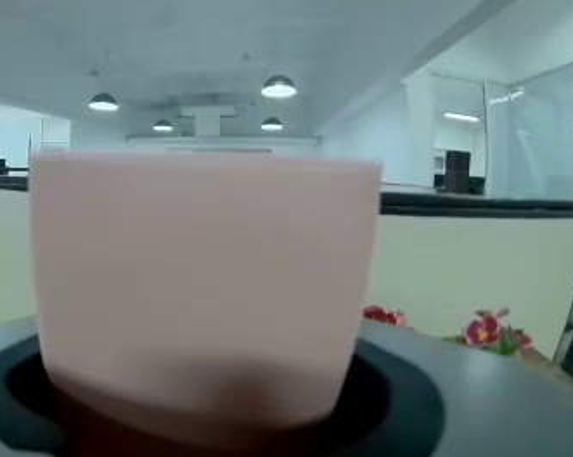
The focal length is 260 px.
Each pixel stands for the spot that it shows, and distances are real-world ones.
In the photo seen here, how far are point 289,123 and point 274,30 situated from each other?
2.98 meters

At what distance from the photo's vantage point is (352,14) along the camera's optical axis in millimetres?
3066

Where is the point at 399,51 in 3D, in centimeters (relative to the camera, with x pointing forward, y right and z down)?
(237.4, 126.5, -170.3)

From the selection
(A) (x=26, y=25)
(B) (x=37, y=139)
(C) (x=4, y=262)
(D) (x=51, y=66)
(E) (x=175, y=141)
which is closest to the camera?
(C) (x=4, y=262)

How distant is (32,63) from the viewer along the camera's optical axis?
231.4 centimetres

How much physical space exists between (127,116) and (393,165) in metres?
6.44

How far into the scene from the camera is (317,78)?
5.23 metres

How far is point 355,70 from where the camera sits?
3498 mm

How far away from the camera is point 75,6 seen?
1.94 metres

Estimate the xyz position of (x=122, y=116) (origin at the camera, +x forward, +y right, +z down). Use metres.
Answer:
(5.644, -4.316, -3.011)

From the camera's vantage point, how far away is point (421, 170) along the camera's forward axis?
309.7cm

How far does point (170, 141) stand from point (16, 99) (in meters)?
3.92

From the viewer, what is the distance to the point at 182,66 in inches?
169.05

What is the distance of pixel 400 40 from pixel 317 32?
191.4 centimetres

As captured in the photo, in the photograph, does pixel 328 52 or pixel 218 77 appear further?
pixel 218 77

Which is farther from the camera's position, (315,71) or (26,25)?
(315,71)

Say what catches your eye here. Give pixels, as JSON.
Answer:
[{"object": "folder", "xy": [201, 284]}]

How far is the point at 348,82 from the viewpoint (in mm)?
3830
